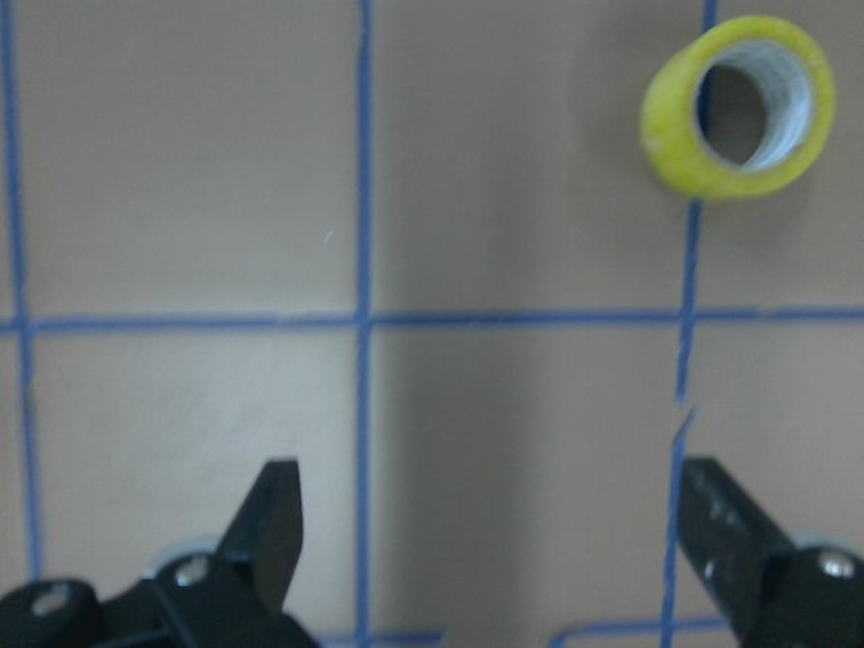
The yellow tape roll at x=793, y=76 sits 41.2 cm from the camera.
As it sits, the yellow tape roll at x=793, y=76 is 5.2 cm tall.
